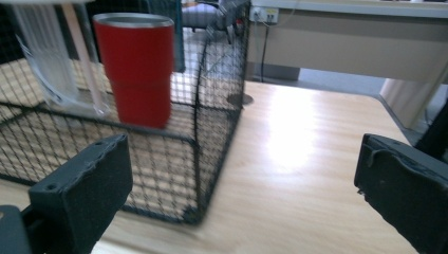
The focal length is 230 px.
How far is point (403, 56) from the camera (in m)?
1.375
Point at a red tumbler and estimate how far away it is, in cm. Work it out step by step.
Position in the image: (138, 68)
Opposite edges: (105, 70), (171, 70)
Size in pixels = 171 - 105 = 66 px
Physical size ≈ 7.4 cm
Distance from the camera = focal length * physical size / size in pixels = 230 * 7.4 / 66 = 25.8 cm
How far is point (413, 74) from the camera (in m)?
1.417
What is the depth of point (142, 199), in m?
0.227
